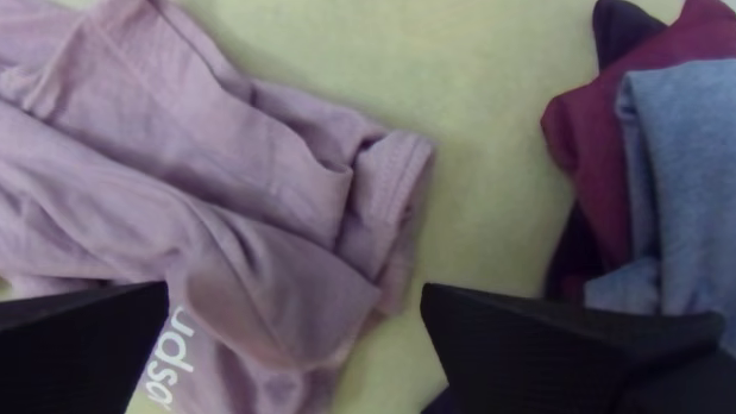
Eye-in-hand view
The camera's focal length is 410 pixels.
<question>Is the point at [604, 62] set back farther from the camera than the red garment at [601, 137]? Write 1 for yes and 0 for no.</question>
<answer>1</answer>
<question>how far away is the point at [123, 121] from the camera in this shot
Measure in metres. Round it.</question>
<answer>It's roughly 0.14 metres from the lens.</answer>
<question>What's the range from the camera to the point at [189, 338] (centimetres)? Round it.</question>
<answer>About 14 centimetres.</answer>
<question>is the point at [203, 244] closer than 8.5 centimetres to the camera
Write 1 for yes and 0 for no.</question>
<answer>0</answer>
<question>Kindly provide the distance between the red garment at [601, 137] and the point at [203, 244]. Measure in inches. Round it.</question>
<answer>Estimated: 6 inches.</answer>
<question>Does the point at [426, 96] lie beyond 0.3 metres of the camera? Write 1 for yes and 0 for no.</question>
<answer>0</answer>
